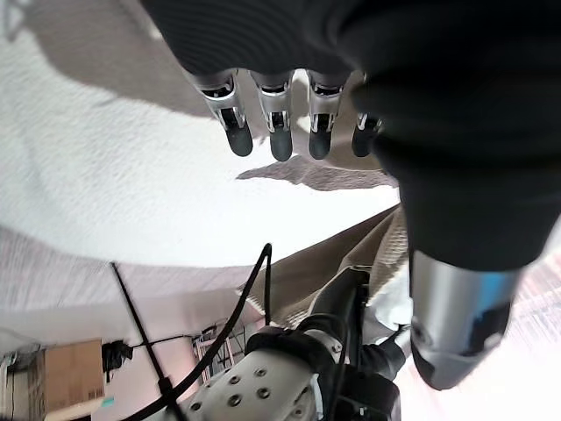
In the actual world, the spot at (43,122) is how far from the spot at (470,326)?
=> Approx. 28.4 centimeters.
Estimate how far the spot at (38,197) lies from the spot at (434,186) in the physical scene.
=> Approx. 32.7 centimeters.
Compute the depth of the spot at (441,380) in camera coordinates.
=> Approx. 11.7 centimeters.
